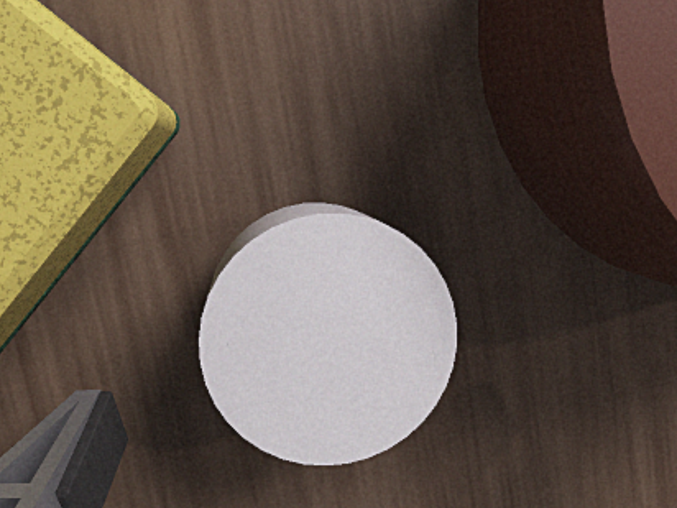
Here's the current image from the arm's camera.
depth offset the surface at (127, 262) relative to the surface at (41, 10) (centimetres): 3.8
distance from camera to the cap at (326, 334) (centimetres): 10.8
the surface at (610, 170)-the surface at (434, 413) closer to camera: surface at (610, 170)
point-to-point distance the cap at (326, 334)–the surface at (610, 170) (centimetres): 4.8
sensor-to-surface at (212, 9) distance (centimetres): 12.6
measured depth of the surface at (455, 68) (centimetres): 13.2
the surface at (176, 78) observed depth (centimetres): 12.7
